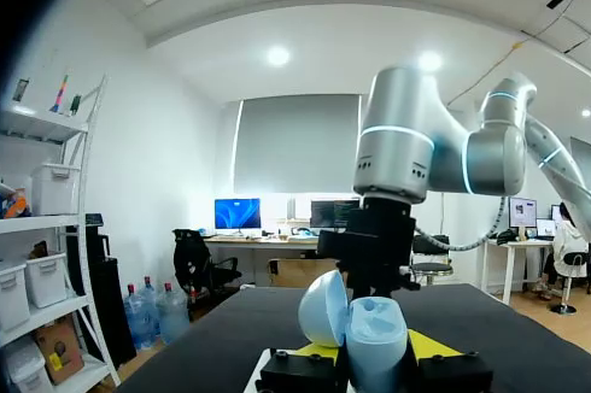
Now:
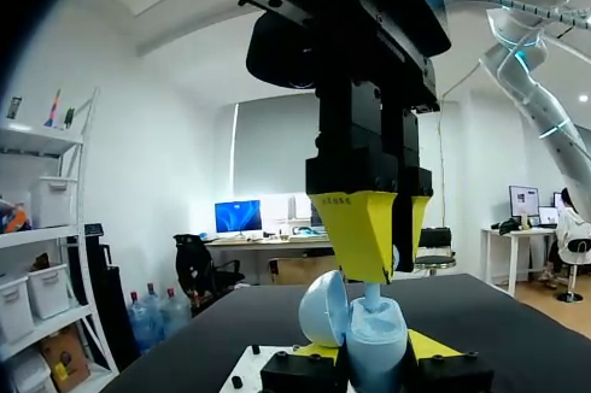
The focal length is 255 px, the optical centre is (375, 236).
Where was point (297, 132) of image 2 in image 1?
[300, 132]
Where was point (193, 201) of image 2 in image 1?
[193, 196]
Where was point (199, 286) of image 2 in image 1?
[196, 282]
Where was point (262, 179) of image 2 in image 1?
[263, 177]
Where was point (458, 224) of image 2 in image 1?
[456, 233]
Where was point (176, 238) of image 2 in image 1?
[175, 232]
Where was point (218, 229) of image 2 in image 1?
[217, 225]
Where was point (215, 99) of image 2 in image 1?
[220, 94]
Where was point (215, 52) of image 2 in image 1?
[224, 48]
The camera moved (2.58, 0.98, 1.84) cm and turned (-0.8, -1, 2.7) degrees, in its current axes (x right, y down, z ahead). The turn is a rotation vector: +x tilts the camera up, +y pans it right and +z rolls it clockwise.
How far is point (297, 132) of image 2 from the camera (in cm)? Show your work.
Same point in image 1: (300, 132)
Lens distortion: too large to triangulate
Depth ≈ 283.4 cm
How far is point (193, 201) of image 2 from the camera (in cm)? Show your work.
Same point in image 1: (193, 196)
Lens distortion: too large to triangulate
Depth ≈ 234.6 cm
